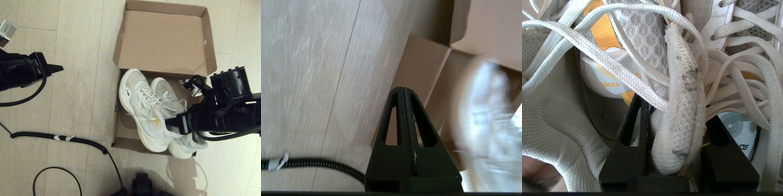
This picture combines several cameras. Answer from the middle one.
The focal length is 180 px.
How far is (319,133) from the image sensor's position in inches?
15.56

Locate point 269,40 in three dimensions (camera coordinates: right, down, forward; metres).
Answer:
(-0.194, -0.091, 0.273)

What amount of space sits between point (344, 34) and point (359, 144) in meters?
0.280

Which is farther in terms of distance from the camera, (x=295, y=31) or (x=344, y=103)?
(x=344, y=103)

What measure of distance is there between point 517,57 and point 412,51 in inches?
8.61

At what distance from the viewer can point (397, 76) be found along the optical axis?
1.300 ft

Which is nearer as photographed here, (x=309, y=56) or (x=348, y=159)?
(x=309, y=56)

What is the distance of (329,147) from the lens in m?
0.427

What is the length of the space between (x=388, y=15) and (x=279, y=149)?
36.0 centimetres

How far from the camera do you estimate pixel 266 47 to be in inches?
10.87

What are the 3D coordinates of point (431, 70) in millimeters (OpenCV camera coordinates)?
(67, -47, 302)

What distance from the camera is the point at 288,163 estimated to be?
37.7 centimetres

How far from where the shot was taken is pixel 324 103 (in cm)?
36.5

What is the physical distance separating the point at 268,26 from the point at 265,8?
0.96 inches

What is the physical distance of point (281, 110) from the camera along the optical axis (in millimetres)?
334

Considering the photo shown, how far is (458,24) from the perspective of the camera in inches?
11.19

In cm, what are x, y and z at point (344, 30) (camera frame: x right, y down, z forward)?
(-8.4, -12.1, 31.4)

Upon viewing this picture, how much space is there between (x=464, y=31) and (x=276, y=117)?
1.219ft

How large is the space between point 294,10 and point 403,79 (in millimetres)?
226

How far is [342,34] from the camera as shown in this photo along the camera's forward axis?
316 mm
